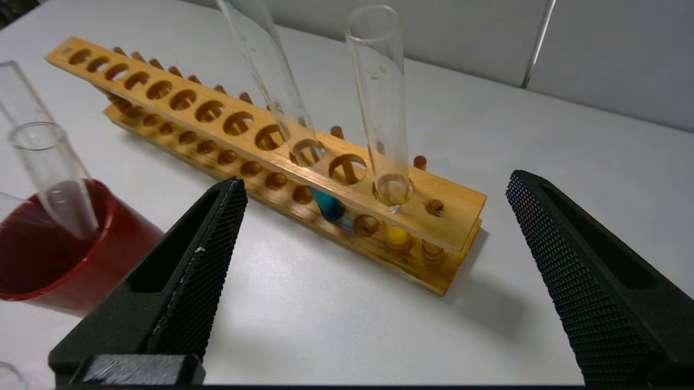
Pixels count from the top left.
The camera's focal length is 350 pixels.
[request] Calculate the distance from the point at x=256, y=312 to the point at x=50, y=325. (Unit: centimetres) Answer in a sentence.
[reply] The point at x=50, y=325 lies at a distance from the point at x=256, y=312 of about 17.1 cm.
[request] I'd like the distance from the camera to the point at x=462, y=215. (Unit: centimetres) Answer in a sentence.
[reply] The point at x=462, y=215 is at a depth of 18.1 cm.
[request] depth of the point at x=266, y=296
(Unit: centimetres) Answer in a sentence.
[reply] The depth of the point at x=266, y=296 is 26.7 cm.
